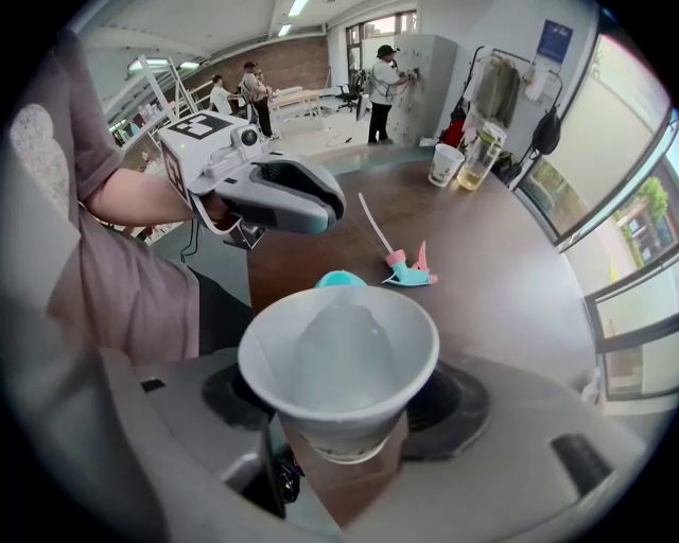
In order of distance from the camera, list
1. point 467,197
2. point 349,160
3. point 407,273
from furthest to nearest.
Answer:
1. point 349,160
2. point 467,197
3. point 407,273

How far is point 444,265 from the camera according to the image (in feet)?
0.858

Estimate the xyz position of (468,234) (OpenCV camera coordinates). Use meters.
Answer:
(0.273, -0.064, 0.290)

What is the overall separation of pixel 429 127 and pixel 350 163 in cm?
160.7

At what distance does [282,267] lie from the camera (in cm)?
27.4

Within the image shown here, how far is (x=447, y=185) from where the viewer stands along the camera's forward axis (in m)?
0.359

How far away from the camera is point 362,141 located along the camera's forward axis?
2308 mm

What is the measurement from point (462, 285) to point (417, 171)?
33.1 centimetres

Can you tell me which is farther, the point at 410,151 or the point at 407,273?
the point at 410,151

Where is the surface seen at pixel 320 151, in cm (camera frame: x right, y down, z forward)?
(-30.7, -164.4, 201.3)

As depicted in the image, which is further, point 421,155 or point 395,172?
point 421,155

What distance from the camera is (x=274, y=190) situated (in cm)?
11.8

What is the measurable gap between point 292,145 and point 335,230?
2.502 meters

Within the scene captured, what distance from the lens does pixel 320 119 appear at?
211.6 centimetres

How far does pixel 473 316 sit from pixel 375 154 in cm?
240.4

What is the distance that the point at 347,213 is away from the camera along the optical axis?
1.058 ft

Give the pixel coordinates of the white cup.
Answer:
(340,355)

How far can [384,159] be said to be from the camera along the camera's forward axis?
1878mm
